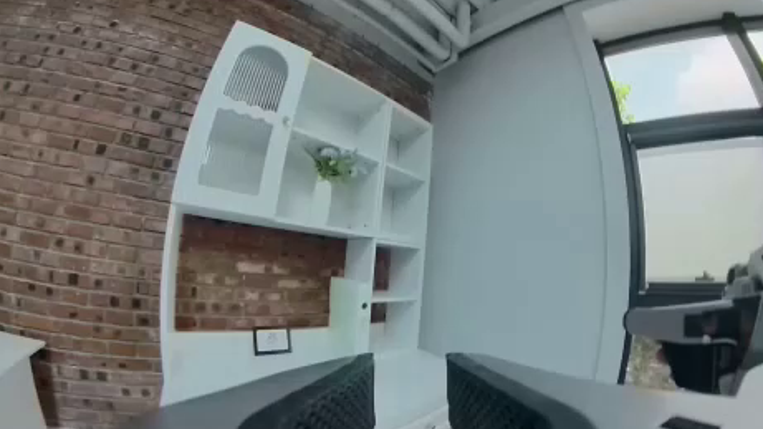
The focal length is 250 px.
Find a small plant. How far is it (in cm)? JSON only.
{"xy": [338, 166], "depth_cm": 90.1}
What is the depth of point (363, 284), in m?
0.95
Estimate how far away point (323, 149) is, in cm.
90.3
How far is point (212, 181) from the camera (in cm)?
61.2
